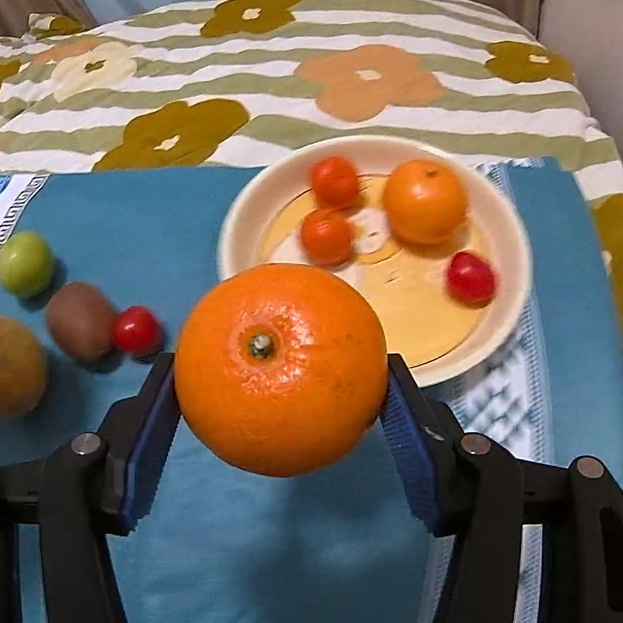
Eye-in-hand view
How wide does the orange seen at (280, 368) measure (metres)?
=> About 0.052 metres.
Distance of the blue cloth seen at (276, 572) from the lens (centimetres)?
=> About 17.2 centimetres.
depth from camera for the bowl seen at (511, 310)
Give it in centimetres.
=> About 20.8 centimetres.
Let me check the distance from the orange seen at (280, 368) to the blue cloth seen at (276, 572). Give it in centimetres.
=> About 16.5 centimetres.
